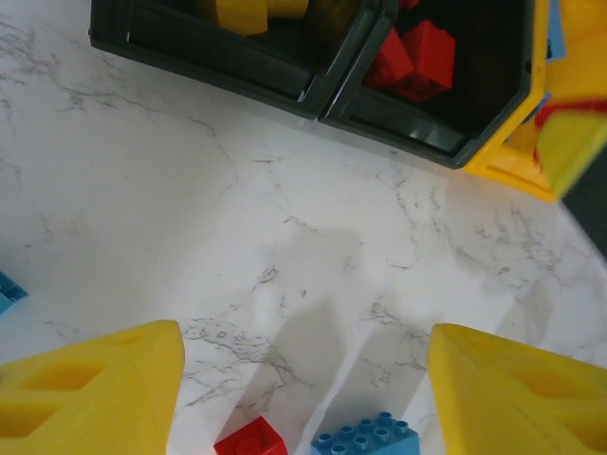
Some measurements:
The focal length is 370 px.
Question: with the blue lego near [384, 435] stationary, does the gripper need to move left to line up with it?
Options: Yes | No
Answer: No

Question: Image-frame direction for moving the yellow lego near [241, 16] into line with the gripper: left or right?
Options: right | left
Answer: right

Question: With this view, which vertical direction should the gripper go to avoid bumping into the blue lego near [384, 435]?
Options: down | up
Answer: up

Question: If the gripper has to get away from the yellow lego near [241, 16], which way should it move vertically in the image, down or up?
Options: up | down
Answer: down

Question: Would the fingertips overshoot the yellow lego near [241, 16] if the gripper advanced 100 mm?
Options: Yes | No
Answer: No

